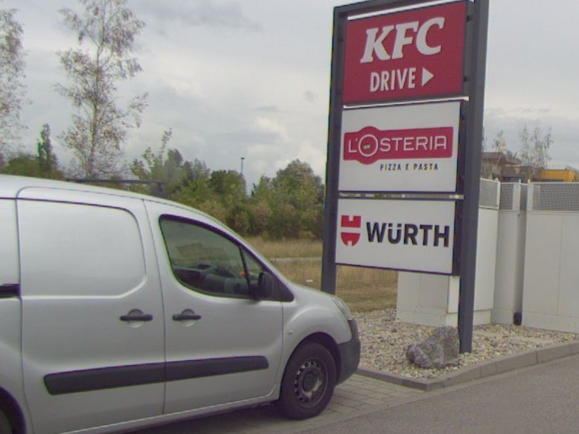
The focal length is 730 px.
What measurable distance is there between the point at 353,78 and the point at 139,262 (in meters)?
5.55

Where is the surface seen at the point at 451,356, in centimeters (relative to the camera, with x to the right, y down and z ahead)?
(181, 150, 792)

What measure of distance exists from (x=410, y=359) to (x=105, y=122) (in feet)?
68.8

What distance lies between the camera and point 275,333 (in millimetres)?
5817

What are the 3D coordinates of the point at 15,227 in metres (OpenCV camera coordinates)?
(-1.52, 0.06, 4.49)

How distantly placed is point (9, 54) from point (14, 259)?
23939 mm

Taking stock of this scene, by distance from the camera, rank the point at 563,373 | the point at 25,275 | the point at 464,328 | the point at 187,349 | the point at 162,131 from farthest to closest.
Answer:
1. the point at 162,131
2. the point at 464,328
3. the point at 563,373
4. the point at 187,349
5. the point at 25,275

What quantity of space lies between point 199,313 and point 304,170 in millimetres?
56634

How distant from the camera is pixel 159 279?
16.7ft

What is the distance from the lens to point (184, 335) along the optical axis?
17.1ft

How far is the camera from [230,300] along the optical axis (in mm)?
5495

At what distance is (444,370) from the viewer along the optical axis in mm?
7469

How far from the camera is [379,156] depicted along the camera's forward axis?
942 cm

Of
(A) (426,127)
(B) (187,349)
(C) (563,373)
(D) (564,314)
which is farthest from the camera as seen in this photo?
(D) (564,314)

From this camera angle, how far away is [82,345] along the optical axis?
4.65m

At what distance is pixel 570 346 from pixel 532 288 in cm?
160

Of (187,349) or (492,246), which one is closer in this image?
(187,349)

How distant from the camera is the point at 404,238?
908cm

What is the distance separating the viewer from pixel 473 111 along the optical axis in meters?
8.51

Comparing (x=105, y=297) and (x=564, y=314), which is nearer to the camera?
(x=105, y=297)

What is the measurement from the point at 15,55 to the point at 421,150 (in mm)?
21096

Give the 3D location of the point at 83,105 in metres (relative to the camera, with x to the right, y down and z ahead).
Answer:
(-6.86, -3.63, 26.74)

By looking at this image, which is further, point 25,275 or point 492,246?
point 492,246
